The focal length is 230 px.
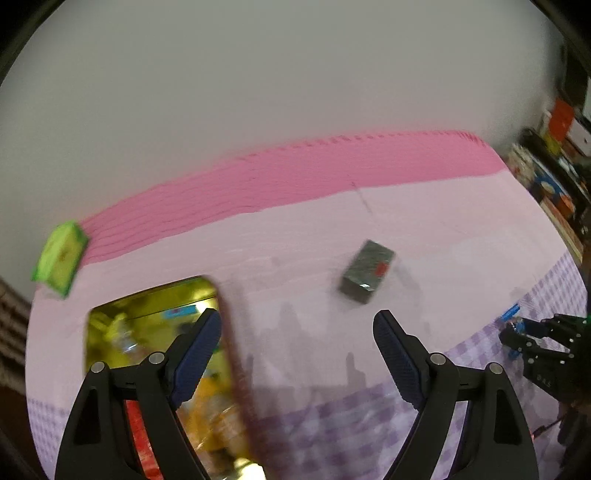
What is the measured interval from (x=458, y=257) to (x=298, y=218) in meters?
0.22

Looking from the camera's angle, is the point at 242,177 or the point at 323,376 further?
the point at 242,177

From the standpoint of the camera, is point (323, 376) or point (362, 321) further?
point (362, 321)

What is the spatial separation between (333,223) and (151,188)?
0.35 meters

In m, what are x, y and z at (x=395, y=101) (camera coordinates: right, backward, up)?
(0.203, -0.360, 0.303)

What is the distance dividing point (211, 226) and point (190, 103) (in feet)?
0.69

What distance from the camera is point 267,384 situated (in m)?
0.18

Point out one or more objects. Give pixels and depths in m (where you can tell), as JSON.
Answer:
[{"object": "green box", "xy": [59, 259]}, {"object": "tin", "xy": [148, 313], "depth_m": 0.218}, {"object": "red label", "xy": [382, 268], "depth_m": 0.219}]

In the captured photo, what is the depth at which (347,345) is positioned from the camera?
0.20 m

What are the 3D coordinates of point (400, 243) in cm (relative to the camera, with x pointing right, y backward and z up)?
(13.0, -26.5, 0.9)

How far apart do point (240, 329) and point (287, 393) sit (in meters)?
0.08

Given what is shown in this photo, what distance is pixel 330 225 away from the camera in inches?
11.35

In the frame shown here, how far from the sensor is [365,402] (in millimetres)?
165

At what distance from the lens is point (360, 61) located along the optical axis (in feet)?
0.94

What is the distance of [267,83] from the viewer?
295 mm

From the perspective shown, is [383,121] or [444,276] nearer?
[444,276]

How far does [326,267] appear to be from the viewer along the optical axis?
0.829ft

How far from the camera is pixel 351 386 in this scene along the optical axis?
0.18 meters
